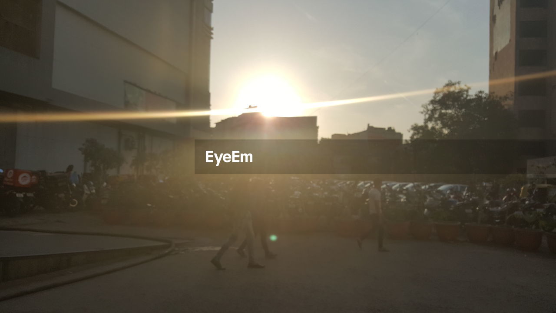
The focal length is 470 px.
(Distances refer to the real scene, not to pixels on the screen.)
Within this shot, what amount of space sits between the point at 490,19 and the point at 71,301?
67.3 meters

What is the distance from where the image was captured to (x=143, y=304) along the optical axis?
5809 mm

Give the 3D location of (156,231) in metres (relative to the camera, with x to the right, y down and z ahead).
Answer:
(-3.62, 2.25, 14.08)

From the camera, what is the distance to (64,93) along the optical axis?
30.5 metres

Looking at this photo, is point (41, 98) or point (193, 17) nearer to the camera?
point (41, 98)

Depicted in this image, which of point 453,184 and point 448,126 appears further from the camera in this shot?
point 448,126

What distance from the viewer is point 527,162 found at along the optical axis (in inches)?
1788

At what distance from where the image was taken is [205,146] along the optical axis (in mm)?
22172

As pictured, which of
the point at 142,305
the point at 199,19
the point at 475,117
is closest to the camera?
the point at 142,305

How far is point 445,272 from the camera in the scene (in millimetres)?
8719

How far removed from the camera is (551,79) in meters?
51.4

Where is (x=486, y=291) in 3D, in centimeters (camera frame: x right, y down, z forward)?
(315, 204, 713)

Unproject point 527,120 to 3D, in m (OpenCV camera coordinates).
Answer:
(27.55, -4.01, 52.16)

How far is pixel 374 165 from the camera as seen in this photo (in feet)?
143

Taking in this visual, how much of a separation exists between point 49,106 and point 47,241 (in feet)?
71.7

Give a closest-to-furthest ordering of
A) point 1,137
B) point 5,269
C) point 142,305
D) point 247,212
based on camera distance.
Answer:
point 142,305, point 5,269, point 247,212, point 1,137

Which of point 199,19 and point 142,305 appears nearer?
point 142,305

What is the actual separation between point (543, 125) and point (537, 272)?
49483 millimetres

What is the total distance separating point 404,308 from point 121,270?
478 centimetres

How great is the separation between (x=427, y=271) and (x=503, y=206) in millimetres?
9628

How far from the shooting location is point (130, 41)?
130 ft

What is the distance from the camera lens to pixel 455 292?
275 inches

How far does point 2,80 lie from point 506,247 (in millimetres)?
23894
